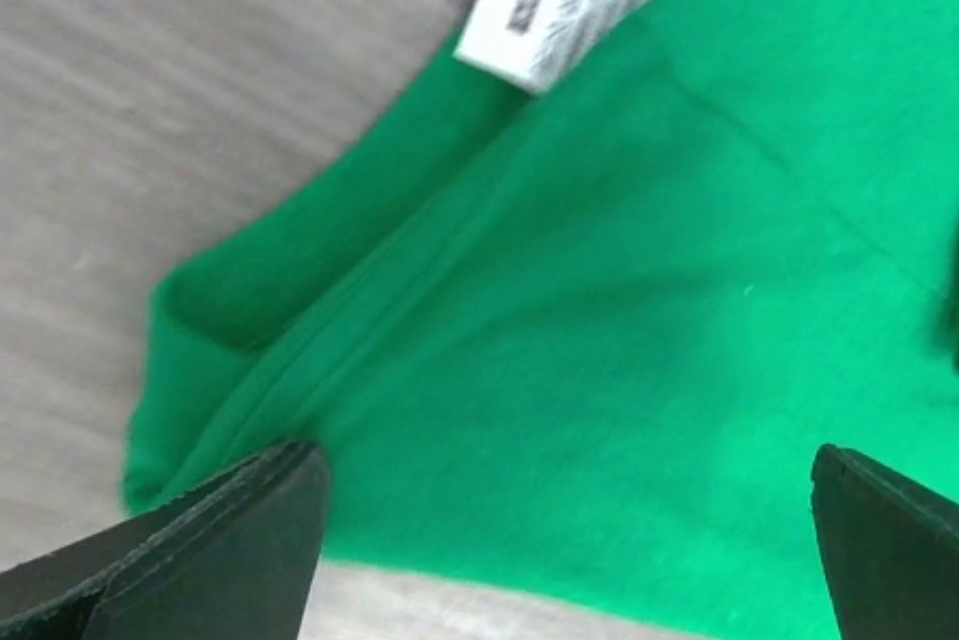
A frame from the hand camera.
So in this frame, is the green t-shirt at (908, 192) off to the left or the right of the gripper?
right
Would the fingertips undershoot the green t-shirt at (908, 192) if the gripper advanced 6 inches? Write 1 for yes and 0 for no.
0
